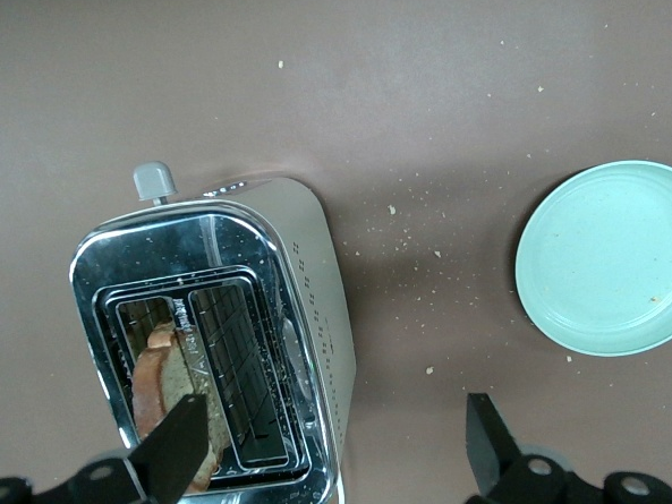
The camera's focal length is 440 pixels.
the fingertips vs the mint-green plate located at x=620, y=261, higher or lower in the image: lower
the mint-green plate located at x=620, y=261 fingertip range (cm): 38.9
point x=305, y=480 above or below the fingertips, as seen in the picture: below
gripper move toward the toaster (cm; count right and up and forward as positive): -7.4, 3.4, 11.7
